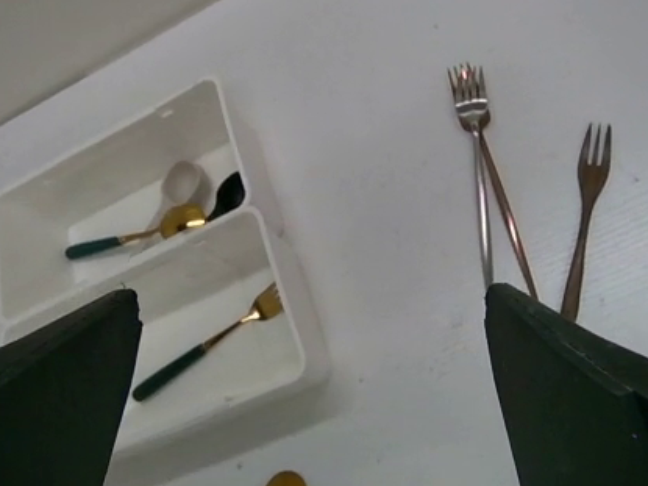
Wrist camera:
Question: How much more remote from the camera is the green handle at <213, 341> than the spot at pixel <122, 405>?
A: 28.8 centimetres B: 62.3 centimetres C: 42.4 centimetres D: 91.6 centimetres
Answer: C

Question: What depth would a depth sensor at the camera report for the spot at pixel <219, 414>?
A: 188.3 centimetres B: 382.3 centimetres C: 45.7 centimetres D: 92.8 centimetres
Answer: C

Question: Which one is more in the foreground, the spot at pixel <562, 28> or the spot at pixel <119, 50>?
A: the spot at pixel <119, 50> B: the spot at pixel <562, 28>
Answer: B

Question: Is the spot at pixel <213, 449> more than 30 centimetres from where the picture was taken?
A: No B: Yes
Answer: B

